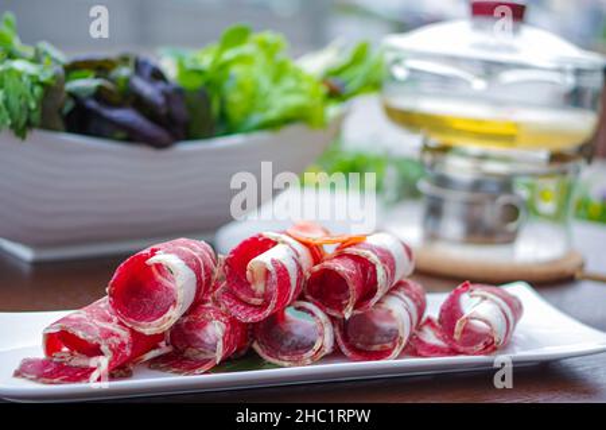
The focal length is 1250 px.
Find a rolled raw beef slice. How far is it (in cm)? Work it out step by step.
Location: (89, 347)
Opposite edges: (15, 371), (162, 334)
Apparent size = √((162 - 15)² + (371 - 334)²) = 152 px
Physical size ≈ 6.2 cm
Depth = focal length × physical size / apparent size = 1250 × 6.2 / 152 = 51.0 cm
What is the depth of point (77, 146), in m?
0.676
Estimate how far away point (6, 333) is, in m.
0.544
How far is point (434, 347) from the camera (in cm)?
57.1
